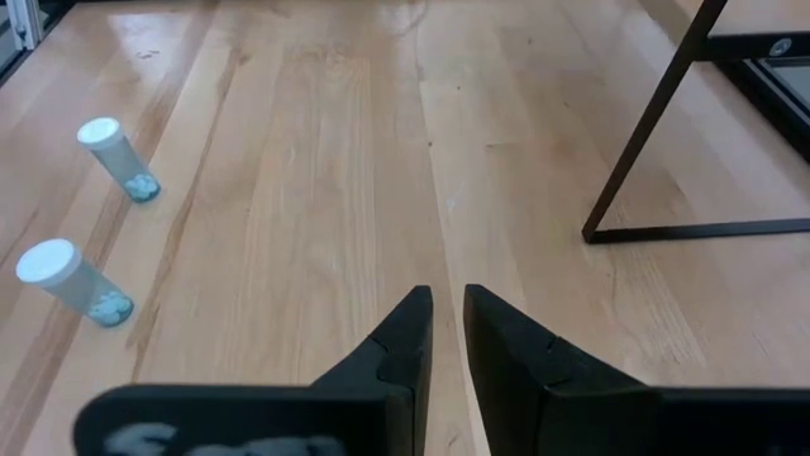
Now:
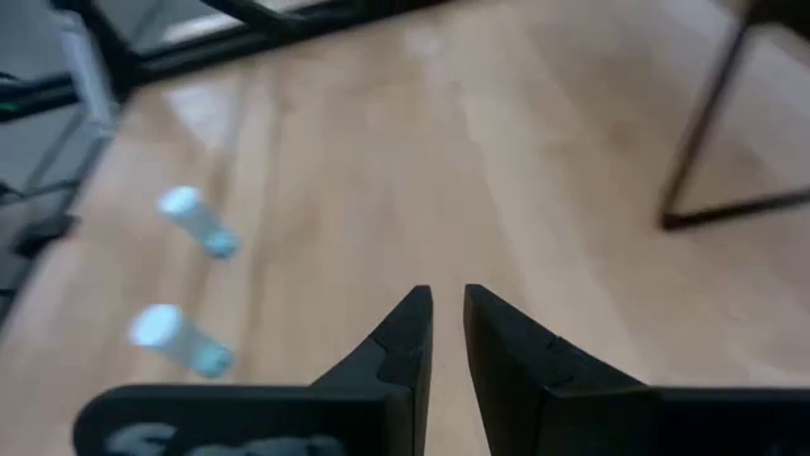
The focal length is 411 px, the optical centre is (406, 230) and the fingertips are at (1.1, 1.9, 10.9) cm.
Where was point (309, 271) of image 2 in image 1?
[235, 232]
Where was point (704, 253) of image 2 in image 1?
[618, 271]
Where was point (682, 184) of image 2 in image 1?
[611, 203]
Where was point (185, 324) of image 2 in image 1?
[83, 266]
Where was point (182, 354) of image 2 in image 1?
[76, 297]
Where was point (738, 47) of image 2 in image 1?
[679, 82]
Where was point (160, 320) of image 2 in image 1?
[54, 258]
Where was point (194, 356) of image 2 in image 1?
[92, 302]
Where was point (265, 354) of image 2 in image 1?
[175, 310]
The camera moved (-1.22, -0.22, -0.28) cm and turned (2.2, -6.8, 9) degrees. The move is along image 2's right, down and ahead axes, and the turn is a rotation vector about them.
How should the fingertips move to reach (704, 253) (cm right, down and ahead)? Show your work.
In image 1: (618, 271)
Lens distortion: small, but the point shifts too little to triangulate reliably
Depth ≈ 25.5 cm
Right of the camera ≈ 18.7 cm
Down from the camera ≈ 1.5 cm
Offset = (right, down, depth) - fingertips = (18.7, 1.5, 25.5) - (1.1, 1.9, 10.9) = (17.6, -0.4, 14.6) cm
Between the fingers? no
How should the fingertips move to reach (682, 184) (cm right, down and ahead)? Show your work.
In image 1: (611, 203)
Lens distortion: small, but the point shifts too little to triangulate reliably
Depth ≈ 24.1 cm
Right of the camera ≈ 16.4 cm
Down from the camera ≈ -2.8 cm
Offset = (right, down, depth) - fingertips = (16.4, -2.8, 24.1) - (1.1, 1.9, 10.9) = (15.3, -4.7, 13.2) cm
Between the fingers? no
